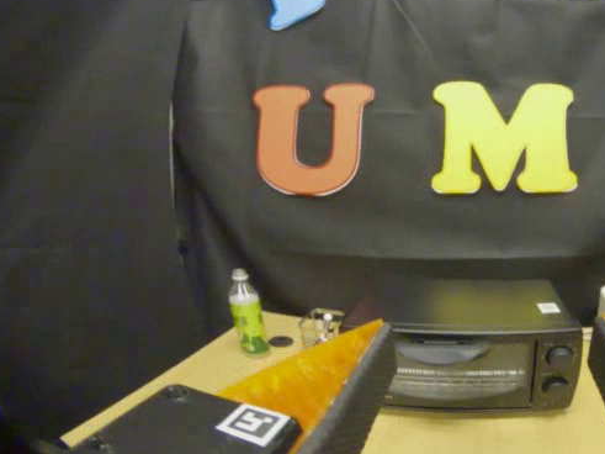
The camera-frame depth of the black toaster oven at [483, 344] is 47 centimetres.
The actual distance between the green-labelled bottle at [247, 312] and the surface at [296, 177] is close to 42 centimetres.
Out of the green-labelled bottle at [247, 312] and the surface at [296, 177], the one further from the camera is the surface at [296, 177].
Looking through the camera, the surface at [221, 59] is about 106 centimetres away.
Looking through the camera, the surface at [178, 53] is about 106 centimetres away.
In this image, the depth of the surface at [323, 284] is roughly 99 centimetres.
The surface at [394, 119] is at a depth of 92 centimetres.
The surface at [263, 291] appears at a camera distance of 107 centimetres.
